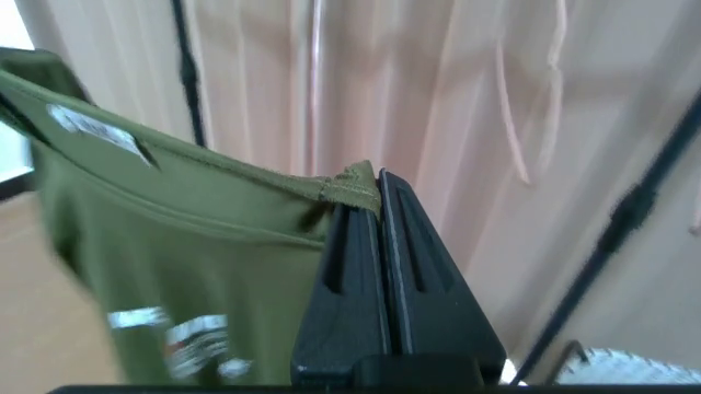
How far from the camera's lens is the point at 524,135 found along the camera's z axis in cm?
69.7

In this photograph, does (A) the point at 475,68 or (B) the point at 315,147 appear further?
(B) the point at 315,147

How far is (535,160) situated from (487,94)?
6.55 inches

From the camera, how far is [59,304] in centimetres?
111.4

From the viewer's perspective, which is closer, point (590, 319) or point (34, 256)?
point (590, 319)

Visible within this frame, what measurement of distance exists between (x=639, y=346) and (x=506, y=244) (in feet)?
0.99

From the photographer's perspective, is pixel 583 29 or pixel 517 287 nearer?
pixel 583 29

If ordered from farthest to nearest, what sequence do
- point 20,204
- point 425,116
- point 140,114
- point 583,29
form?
1. point 20,204
2. point 140,114
3. point 425,116
4. point 583,29

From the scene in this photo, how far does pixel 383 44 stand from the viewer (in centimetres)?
69.5

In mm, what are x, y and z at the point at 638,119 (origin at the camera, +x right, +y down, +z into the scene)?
(493, -136, 611)

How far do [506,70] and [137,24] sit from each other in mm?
901

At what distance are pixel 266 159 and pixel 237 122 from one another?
0.12 meters

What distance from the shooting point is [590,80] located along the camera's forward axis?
605mm

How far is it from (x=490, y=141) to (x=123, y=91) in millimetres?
1068

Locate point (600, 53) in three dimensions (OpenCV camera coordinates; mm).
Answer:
(406, -237, 578)

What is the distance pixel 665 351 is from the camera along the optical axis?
2.151ft

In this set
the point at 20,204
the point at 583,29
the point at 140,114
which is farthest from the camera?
the point at 20,204

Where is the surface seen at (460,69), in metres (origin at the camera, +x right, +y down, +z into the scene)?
(0.207, -0.243, 0.672)

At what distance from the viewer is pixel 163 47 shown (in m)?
0.91

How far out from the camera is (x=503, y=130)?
0.71 meters

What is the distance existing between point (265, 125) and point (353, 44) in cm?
31.6

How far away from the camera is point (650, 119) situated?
60.6 cm

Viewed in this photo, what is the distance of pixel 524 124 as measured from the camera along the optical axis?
68.6 centimetres
